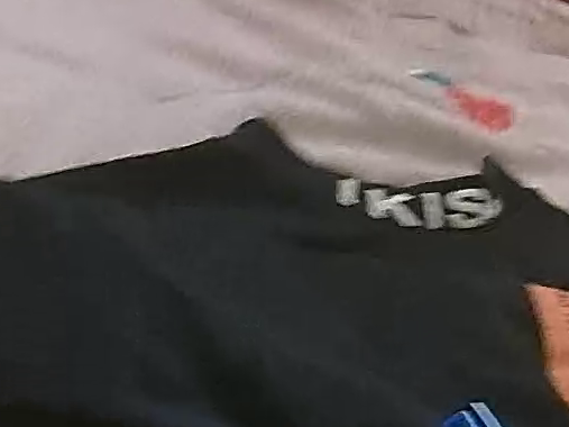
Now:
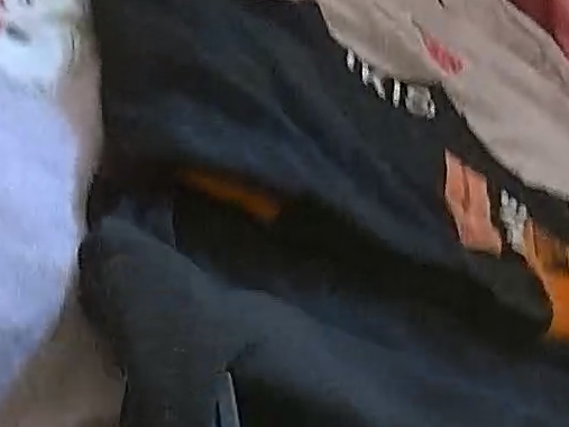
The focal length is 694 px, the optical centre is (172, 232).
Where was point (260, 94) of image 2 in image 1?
[154, 404]
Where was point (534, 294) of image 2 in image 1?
out of view
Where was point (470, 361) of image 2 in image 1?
out of view
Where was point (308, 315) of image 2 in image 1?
out of view
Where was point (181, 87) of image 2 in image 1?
out of view
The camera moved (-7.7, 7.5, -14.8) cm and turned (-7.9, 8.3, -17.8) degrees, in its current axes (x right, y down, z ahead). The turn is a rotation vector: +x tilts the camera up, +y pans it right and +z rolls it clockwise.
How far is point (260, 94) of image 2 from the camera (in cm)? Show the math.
Match in image 1: (154, 404)
Lens distortion: small
Without the rotation = (154, 404) rotated by (7.9, -8.3, 17.8) degrees = (18, 280)
Parallax in x = 18 - 260 = -242 px
Pixels from centre = 18 - 172 = -154 px
Depth = (focal length · move right - pixels from centre · move ahead) / parallax = (694 · (-7.7) - (-154) · (-14.8)) / (-242) = (-5343.8 - 2279.2) / (-242) = -7623 / (-242) = 31.5 cm
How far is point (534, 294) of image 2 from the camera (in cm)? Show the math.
Match in image 1: out of view, so can't triangulate
Estimated depth ≈ 37.3 cm
